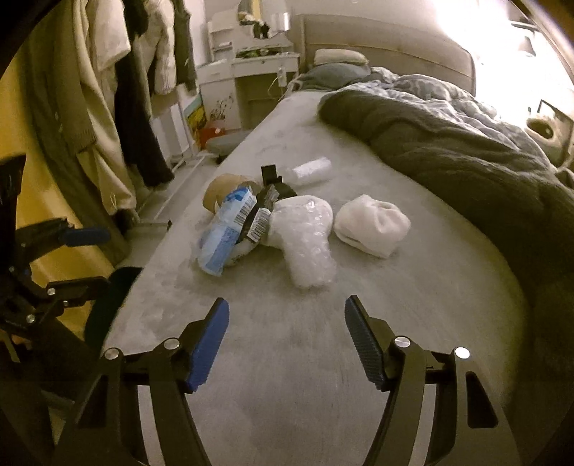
I'm trying to tell which is farther from the camera, the point at (x=250, y=203) or the point at (x=322, y=427).

I think the point at (x=250, y=203).

Next, the distance between the point at (x=250, y=203) and the point at (x=322, y=427). In centimeters, please.

Estimated: 16.9 cm.

Is the point at (x=437, y=295) or is the point at (x=380, y=63) the farther one from the camera?

Looks like the point at (x=380, y=63).

How far away does the point at (x=260, y=118) sit from the point where this was shot? In centimeters, please.

Close to 163.1 cm.

Need depth of the point at (x=220, y=358) from the camera. In centimeters, please.

Maybe 13.7 cm.

How far does the camera sit from the point at (x=112, y=267)? In centimeters, please.

About 69.8 cm from the camera.

